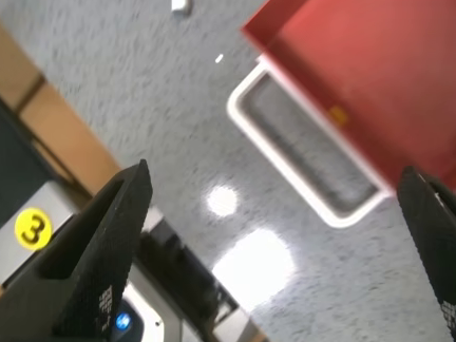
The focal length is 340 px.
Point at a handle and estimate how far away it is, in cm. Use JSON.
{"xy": [340, 219], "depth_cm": 28.5}
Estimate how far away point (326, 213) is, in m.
0.28
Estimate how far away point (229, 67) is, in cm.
32.3
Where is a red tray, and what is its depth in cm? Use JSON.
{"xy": [436, 75], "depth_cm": 28.4}
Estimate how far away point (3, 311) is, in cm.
7.2
